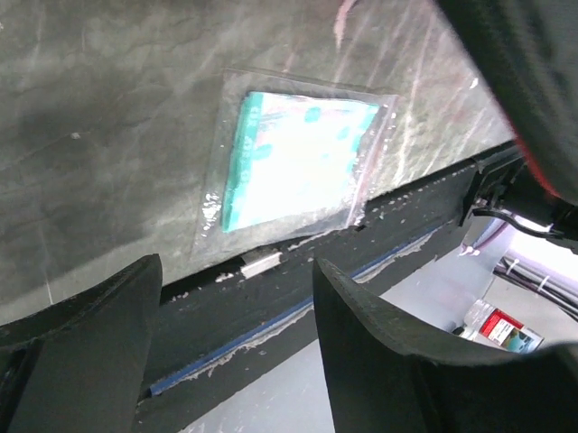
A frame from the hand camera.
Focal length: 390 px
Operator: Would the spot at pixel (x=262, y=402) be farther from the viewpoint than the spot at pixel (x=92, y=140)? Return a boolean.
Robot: True
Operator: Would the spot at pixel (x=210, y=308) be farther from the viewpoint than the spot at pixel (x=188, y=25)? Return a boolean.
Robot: True
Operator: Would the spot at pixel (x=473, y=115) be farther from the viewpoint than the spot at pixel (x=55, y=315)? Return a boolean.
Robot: True
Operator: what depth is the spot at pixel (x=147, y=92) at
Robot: 5.2 inches
